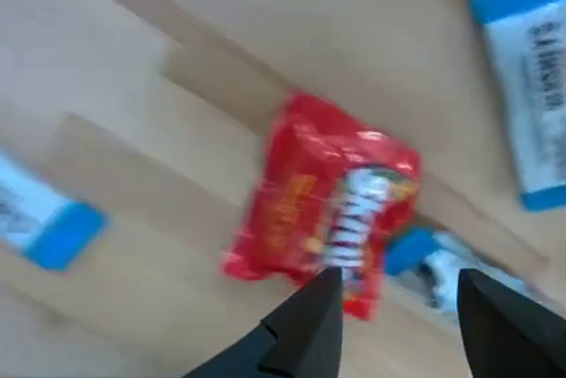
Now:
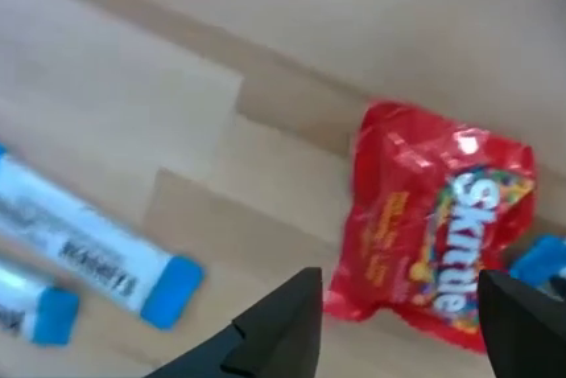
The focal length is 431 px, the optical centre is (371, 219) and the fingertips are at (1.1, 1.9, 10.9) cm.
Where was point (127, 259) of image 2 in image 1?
[20, 198]
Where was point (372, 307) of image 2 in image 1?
[269, 270]
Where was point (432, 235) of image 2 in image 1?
[329, 216]
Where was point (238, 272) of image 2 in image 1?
[139, 224]
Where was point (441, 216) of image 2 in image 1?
[338, 200]
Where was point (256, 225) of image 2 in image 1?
[165, 183]
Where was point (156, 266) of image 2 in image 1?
[52, 208]
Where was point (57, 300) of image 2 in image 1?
out of view
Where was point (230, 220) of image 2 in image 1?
[138, 174]
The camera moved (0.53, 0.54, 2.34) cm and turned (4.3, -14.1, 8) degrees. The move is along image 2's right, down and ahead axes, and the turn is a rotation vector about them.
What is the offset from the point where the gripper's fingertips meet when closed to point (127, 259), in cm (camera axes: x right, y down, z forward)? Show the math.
Match in image 1: (20, 198)
Lens distortion: small
Without the rotation = (20, 198) rotated by (-4.3, 14.1, -8) degrees = (171, 266)
Parallax in x = 171 - 127 = 44 px
Pixels from centre = 171 - 371 = -200 px
Depth = (focal length * move right - pixels from centre * move ahead) / parallax = (431 * 0.53 - (-200) * 2.34) / 44 = (228.43 - (-468)) / 44 = 696.43 / 44 = 15.8 cm
Right of the camera = (x - centre x) * depth / focal length = (127 - 371) * 15.8 / 431 = -8.9 cm
Down from the camera = (y - centre y) * depth / focal length = (259 - 219) * 15.8 / 431 = 1.5 cm
From the fingertips = (right, down, depth) - fingertips = (-8.9, 1.5, 15.8) - (1.1, 1.9, 10.9) = (-10.0, -0.4, 4.9) cm
If I closed now, would that point be between the fingertips? no
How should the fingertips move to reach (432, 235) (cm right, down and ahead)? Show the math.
Match in image 1: (329, 216)
Lens distortion: small
Without the rotation = (329, 216) rotated by (-4.3, 14.1, -8) degrees = (438, 247)
Parallax in y = 247 - 235 = 12 px
Pixels from centre = 247 - 219 = 28 px
Depth = (focal length * move down - pixels from centre * move ahead) / parallax = (431 * 0.54 - 28 * 2.34) / 12 = (232.74 - 65.52) / 12 = 167.22 / 12 = 13.9 cm
Right of the camera = (x - centre x) * depth / focal length = (432 - 371) * 13.9 / 431 = 2.0 cm
Down from the camera = (y - centre y) * depth / focal length = (235 - 219) * 13.9 / 431 = 0.5 cm
From the fingertips = (right, down, depth) - fingertips = (2.0, 0.5, 13.9) - (1.1, 1.9, 10.9) = (0.9, -1.4, 3.0) cm
If I closed now, would that point be between the fingertips? no
